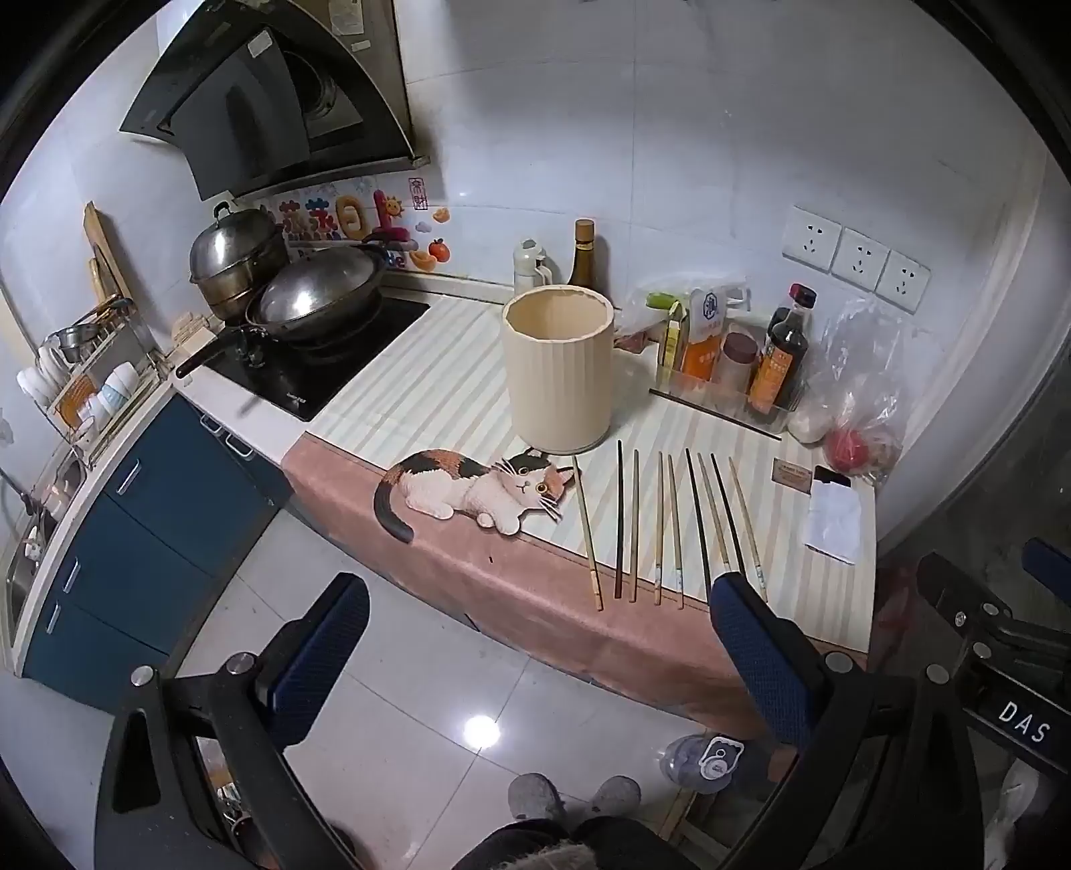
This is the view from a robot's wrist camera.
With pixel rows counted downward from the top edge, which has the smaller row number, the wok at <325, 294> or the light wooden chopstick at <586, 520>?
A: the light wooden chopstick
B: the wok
B

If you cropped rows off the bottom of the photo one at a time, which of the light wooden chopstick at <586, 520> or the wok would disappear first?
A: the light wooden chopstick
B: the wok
A

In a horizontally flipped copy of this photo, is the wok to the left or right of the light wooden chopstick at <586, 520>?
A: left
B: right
B

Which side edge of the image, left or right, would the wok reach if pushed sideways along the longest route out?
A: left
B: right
B

